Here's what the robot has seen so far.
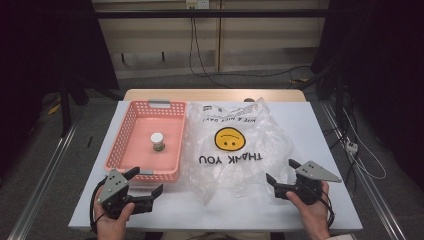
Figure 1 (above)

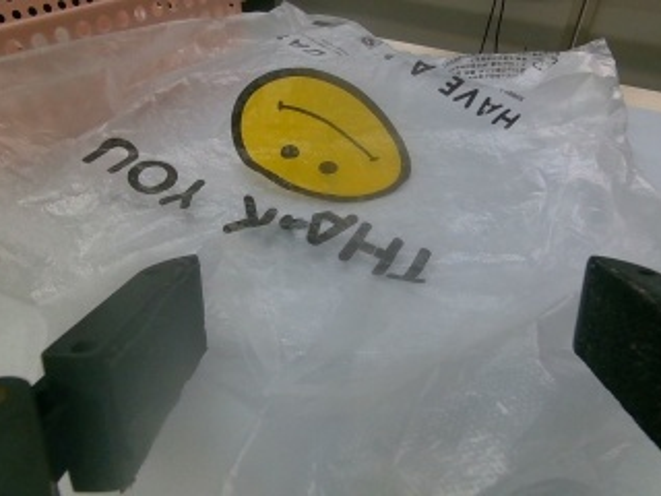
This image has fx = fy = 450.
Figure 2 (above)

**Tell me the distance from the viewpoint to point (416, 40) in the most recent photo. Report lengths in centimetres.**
around 148.6 centimeters

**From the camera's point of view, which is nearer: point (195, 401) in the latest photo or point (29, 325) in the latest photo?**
point (195, 401) in the latest photo

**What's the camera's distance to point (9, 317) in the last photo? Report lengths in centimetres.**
around 21.7 centimeters

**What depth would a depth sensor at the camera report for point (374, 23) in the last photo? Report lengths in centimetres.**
around 151.9 centimeters

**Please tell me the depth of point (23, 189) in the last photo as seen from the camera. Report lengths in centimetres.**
around 28.9 centimeters

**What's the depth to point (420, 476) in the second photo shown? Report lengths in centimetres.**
around 15.3 centimeters

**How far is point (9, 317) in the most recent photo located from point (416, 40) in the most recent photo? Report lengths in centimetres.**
around 152.7 centimeters

